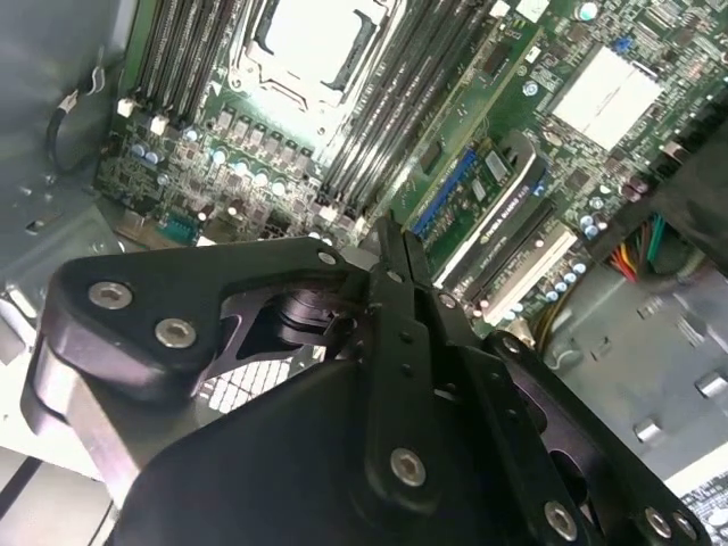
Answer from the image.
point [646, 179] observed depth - 28.0 cm
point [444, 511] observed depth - 6.7 cm
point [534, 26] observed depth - 24.1 cm
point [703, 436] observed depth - 20.4 cm
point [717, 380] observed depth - 20.9 cm
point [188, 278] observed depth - 8.6 cm
